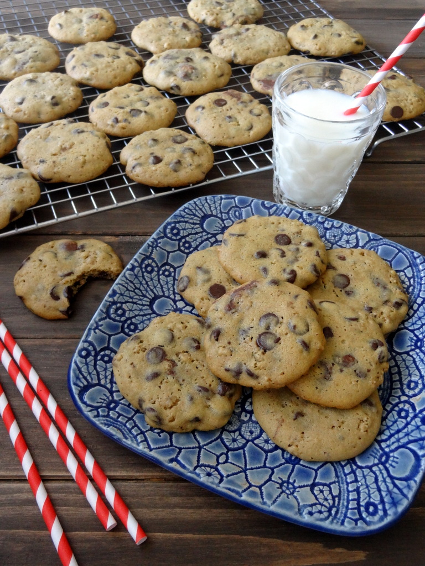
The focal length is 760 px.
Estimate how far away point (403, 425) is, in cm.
40.6
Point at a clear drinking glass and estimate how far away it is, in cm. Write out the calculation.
Position in the image: (321, 134)
Endpoints: (304, 209), (335, 63)
Apparent size = √((335 - 304)² + (209 - 63)²) = 149 px
Physical size ≈ 10.0 cm
Depth = focal length × physical size / apparent size = 760 × 10.0 / 149 = 51.0 cm
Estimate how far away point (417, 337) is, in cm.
44.4
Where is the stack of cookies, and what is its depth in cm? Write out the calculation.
Position in the image: (271, 340)
Endpoints: (115, 367), (403, 317)
Apparent size = √((403 - 115)² + (367 - 317)²) = 292 px
Physical size ≈ 15.9 cm
Depth = focal length × physical size / apparent size = 760 × 15.9 / 292 = 41.4 cm
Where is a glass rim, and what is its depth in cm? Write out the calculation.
Position in the image: (331, 64)
Endpoints: (274, 84), (385, 100)
Apparent size = √((385 - 274)² + (100 - 84)²) = 112 px
Physical size ≈ 7.4 cm
Depth = focal length × physical size / apparent size = 760 × 7.4 / 112 = 50.2 cm
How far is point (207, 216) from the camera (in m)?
0.505
